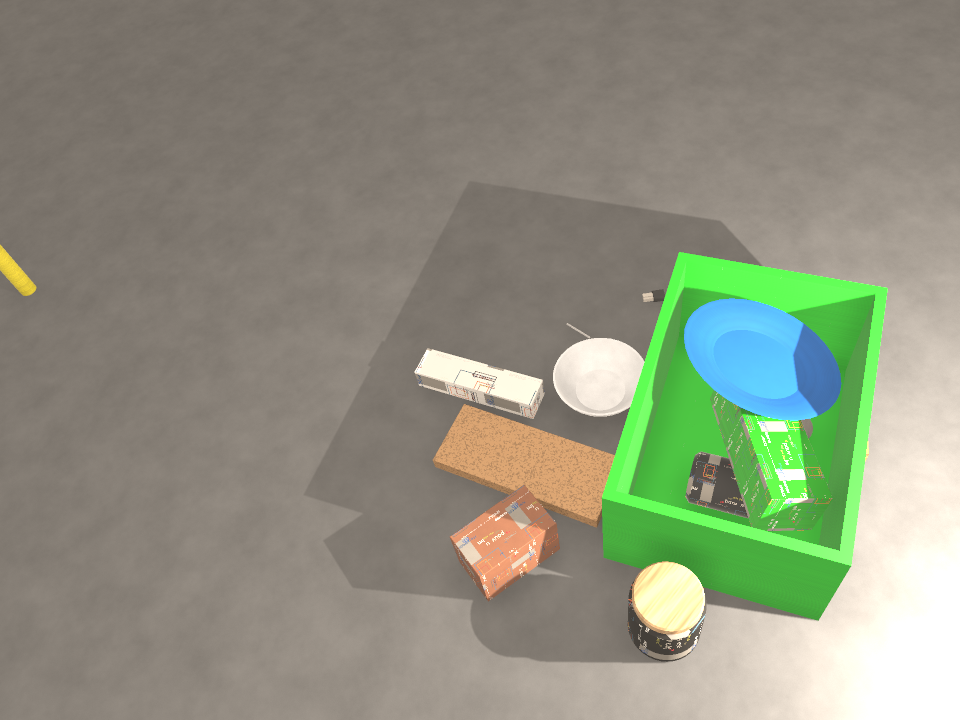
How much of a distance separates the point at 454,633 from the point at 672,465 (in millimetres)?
362

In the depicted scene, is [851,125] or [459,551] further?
[851,125]

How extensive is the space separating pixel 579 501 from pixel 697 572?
0.570ft

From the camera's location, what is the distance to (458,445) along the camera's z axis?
3.781 feet

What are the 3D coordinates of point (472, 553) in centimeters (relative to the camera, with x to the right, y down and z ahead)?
(-0.9, 23.3, 99.3)

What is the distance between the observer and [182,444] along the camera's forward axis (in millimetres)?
1242

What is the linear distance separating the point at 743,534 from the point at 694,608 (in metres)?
0.099

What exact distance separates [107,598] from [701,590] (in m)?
0.774

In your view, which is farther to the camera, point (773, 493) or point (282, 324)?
point (282, 324)

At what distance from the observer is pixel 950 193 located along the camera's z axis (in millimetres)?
1331

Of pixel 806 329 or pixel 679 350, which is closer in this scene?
pixel 806 329

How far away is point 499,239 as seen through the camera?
4.607ft

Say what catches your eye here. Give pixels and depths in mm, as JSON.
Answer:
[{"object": "jar", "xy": [666, 611], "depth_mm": 895}]

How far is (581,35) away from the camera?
5.625ft

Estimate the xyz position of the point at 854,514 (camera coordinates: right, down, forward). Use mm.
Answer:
(393, 162, 868)

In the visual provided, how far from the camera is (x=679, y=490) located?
1.090 meters

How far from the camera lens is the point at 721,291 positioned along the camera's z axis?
3.689 ft

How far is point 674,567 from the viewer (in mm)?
923
